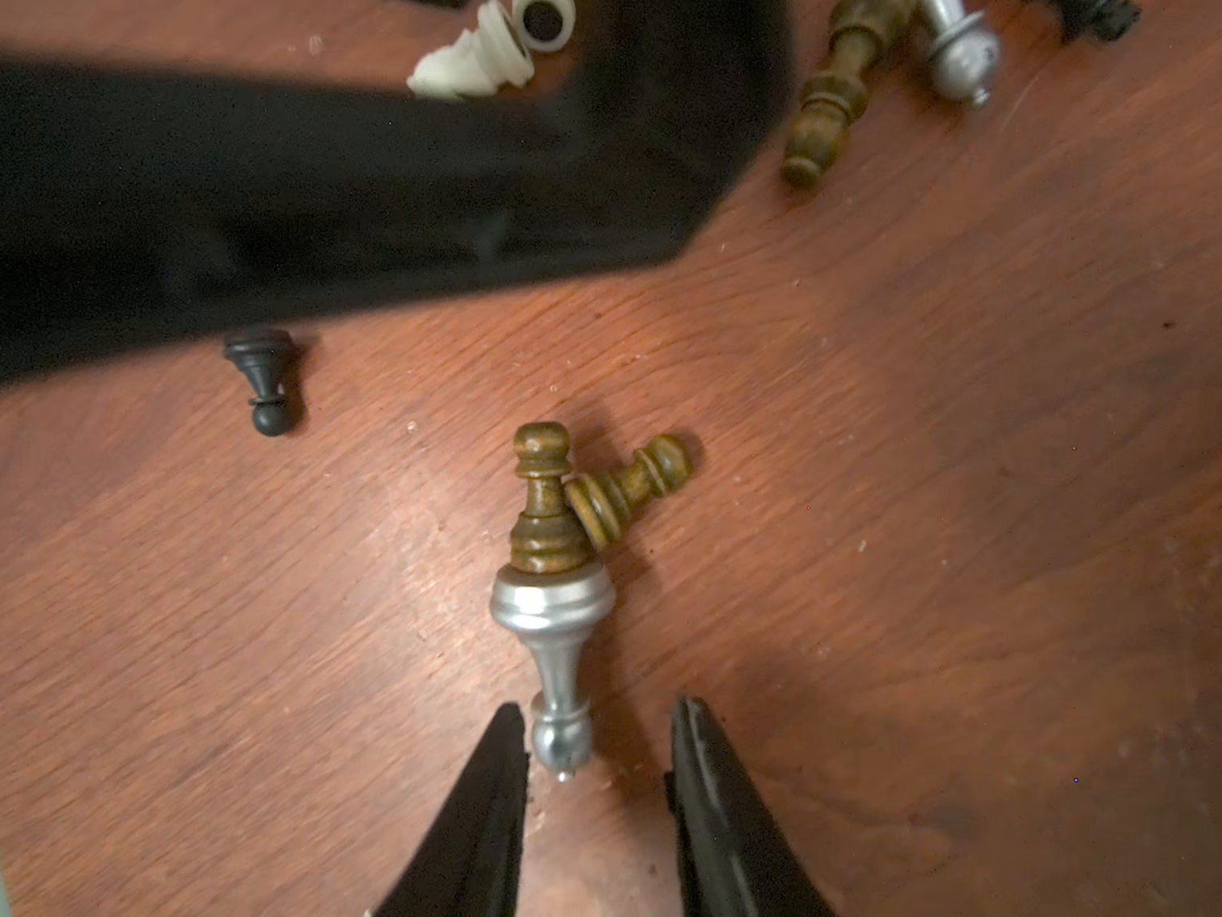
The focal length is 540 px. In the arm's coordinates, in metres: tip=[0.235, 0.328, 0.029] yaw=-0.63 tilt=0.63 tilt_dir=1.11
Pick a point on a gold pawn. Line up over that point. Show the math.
Gold pawn: pixel (603, 496)
Where the gripper would land: (626, 702)
Offset right in the picture ≈ -0.004 m
Offset up in the picture ≈ 0.040 m
Picture right, in the arm's axes = (cos(yaw), sin(yaw)) = (cos(-0.63), sin(-0.63)) = (0.808, -0.589)
Picture up, in the arm's axes = (-sin(yaw), cos(yaw)) = (0.589, 0.808)
Move = offset right * picture right + offset up * picture up = -0.004 * (0.808, -0.589) + 0.040 * (0.589, 0.808) = (0.020, 0.035) m
Target = tip + move = (0.235, 0.328) + (0.020, 0.035) = (0.255, 0.363) m
Length of the move = sqrt(0.020^2 + 0.035^2) = 0.040 m
Lined up to begin with (within 0.02 m)? 0.040 >= 0.02, so no
